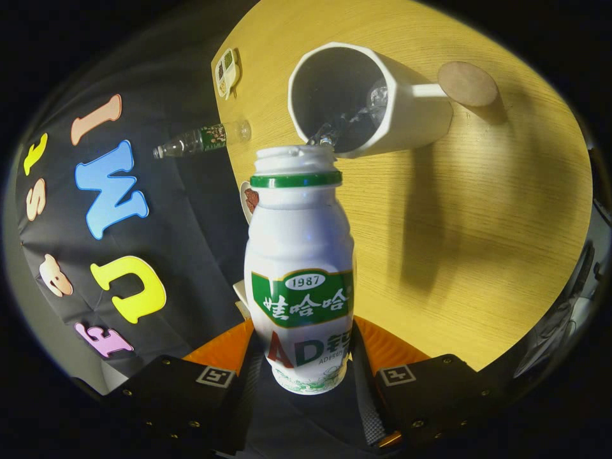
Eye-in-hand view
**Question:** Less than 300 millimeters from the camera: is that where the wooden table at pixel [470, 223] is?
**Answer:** yes

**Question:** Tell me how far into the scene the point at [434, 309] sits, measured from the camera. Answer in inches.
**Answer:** 8.6 inches

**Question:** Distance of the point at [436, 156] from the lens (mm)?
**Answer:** 155 millimeters

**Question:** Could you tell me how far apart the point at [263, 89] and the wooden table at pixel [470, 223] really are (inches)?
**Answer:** 15.8 inches

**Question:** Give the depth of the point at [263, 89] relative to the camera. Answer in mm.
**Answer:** 289 millimeters

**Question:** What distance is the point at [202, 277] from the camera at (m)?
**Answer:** 0.721 meters

